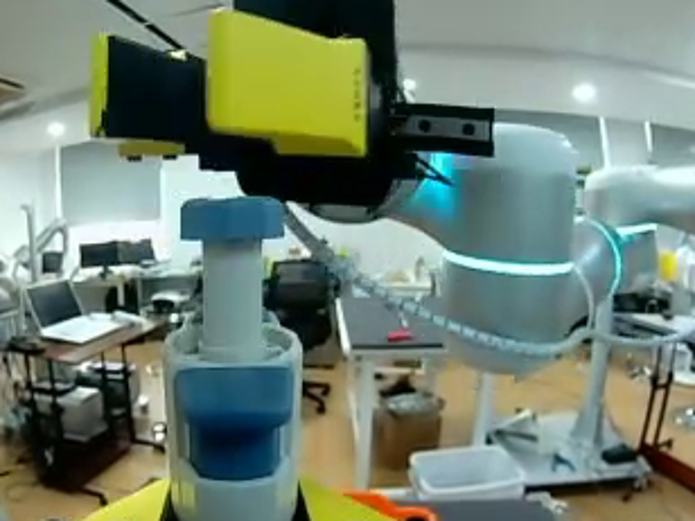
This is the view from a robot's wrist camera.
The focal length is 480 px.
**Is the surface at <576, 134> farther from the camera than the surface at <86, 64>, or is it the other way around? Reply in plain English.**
Of the surface at <576, 134> and the surface at <86, 64>, the camera is farther from the surface at <576, 134>.

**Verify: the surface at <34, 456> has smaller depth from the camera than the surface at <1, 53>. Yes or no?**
yes

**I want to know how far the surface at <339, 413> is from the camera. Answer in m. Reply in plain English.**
The surface at <339, 413> has a depth from the camera of 3.02 m.

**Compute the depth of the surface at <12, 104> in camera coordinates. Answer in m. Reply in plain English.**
The surface at <12, 104> is at a depth of 3.61 m.

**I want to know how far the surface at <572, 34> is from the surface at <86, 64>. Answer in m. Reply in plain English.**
In the real scene, the surface at <572, 34> and the surface at <86, 64> are separated by 3.75 m, point to point.

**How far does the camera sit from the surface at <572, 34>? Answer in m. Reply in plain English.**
Looking through the camera, the surface at <572, 34> is about 3.07 m away.

